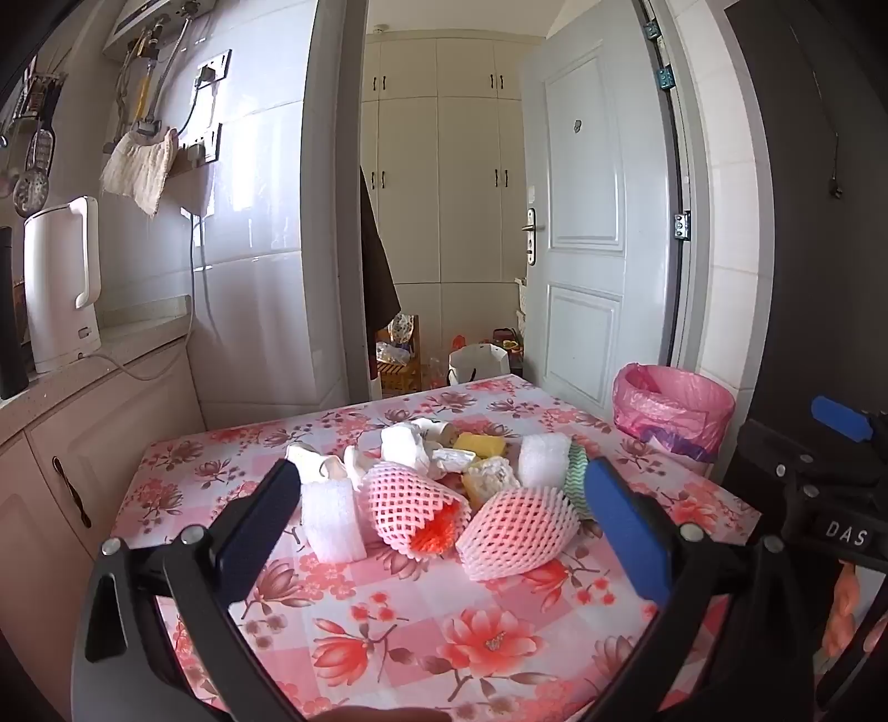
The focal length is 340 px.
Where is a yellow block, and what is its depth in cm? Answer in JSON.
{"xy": [480, 444], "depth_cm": 45.7}
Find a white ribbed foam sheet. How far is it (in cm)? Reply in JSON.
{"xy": [332, 517], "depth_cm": 28.1}
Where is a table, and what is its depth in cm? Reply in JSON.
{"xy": [444, 638], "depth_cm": 21.9}
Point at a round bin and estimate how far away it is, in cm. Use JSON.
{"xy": [674, 410], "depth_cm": 43.9}
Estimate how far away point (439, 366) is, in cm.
201.5
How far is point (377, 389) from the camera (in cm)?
135.9
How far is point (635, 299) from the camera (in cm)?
102.8
